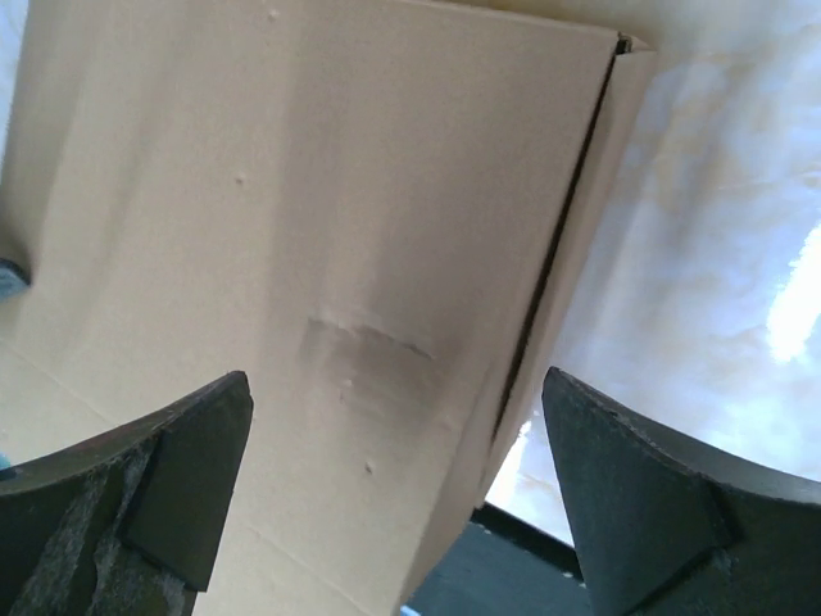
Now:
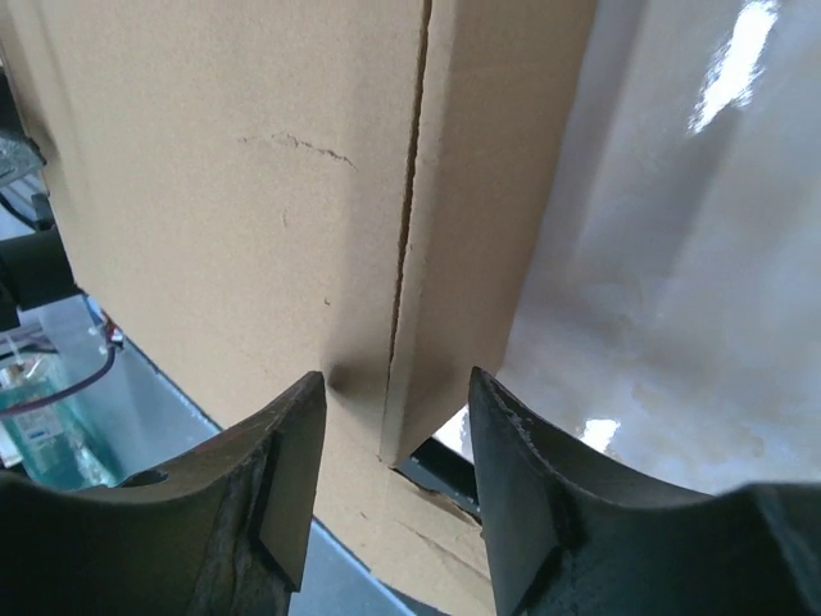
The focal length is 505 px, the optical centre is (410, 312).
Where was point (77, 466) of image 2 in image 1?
hidden
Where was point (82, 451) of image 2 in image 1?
hidden
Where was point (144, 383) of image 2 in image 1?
hidden
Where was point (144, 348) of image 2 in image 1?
hidden
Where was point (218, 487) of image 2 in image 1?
on the gripper
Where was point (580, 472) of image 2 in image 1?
on the gripper
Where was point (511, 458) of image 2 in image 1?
on the gripper
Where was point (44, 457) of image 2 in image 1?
out of view
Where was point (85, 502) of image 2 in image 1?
on the gripper
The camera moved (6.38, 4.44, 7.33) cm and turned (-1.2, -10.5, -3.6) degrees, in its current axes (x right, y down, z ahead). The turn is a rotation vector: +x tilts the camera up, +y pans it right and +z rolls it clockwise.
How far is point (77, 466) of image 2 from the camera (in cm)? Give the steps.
Same point in image 1: hidden, so can't triangulate
Depth by eye: about 82.5 cm
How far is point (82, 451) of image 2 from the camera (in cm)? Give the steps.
Same point in image 1: hidden, so can't triangulate
Depth by eye: about 78.9 cm
